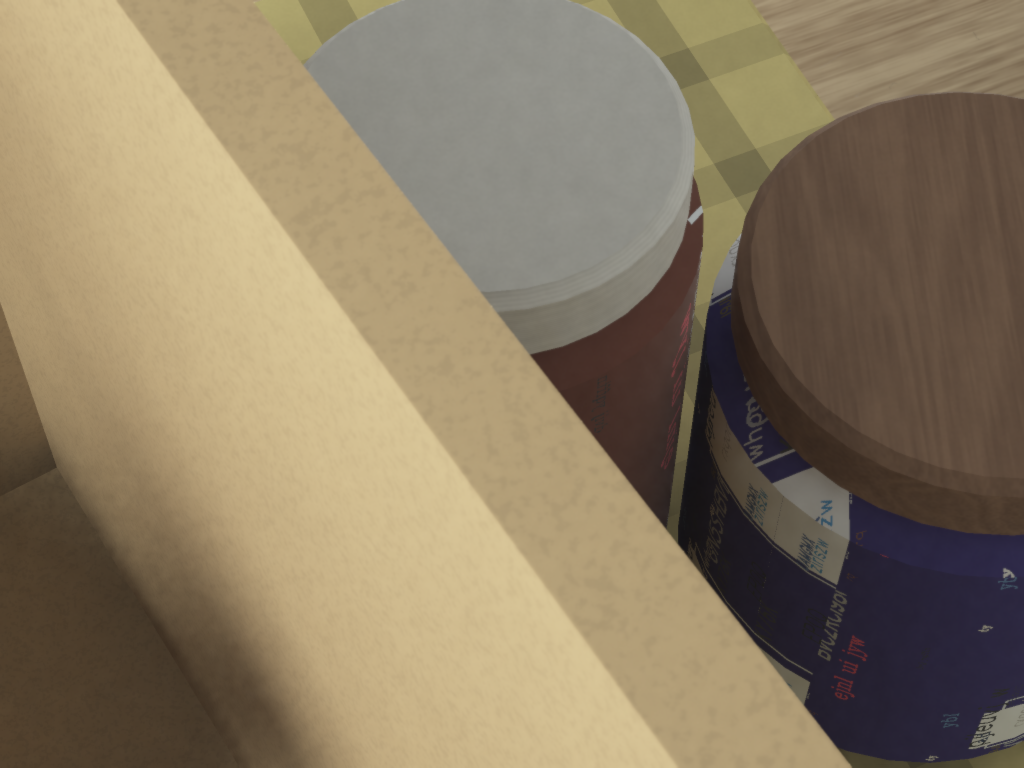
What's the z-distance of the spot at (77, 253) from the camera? 26.7 cm
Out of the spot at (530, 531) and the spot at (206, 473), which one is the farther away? the spot at (206, 473)
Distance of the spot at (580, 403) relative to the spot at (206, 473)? 6.5 cm
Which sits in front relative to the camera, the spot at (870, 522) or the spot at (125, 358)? the spot at (125, 358)
